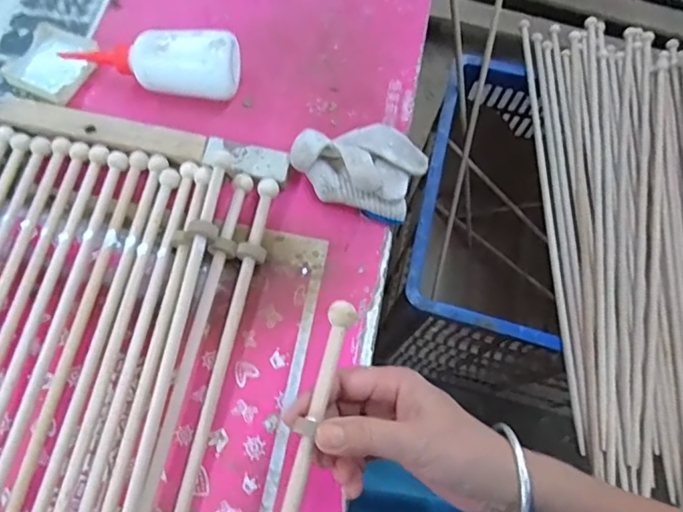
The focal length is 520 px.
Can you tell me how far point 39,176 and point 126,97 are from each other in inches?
4.64

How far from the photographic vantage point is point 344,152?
471 mm

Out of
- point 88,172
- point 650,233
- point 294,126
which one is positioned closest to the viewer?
point 88,172

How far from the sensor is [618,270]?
746mm

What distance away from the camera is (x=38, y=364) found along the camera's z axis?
1.329ft

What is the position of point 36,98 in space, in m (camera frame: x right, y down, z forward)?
(-0.309, -0.160, 0.505)

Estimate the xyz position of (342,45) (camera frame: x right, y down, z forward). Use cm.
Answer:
(0.0, -22.5, 55.8)

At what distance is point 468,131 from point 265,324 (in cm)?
63.6

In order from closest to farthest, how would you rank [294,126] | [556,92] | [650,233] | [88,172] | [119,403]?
[119,403]
[88,172]
[294,126]
[650,233]
[556,92]

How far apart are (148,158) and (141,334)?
6.59 inches

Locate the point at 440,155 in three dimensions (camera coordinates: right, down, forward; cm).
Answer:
(15.0, -15.4, 80.7)

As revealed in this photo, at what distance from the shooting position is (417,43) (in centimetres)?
56.2

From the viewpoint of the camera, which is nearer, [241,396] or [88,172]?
[241,396]

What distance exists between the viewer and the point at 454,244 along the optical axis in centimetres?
116.9

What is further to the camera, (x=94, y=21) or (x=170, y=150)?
(x=94, y=21)

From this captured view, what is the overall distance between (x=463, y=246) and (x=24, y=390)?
0.934m

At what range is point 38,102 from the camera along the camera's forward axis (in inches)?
19.11

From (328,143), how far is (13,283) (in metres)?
0.303

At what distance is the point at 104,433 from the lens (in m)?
0.392

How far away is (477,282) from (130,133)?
0.865 meters

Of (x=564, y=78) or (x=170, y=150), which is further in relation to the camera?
(x=564, y=78)

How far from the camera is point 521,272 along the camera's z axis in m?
1.106

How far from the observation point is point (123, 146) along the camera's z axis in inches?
18.82
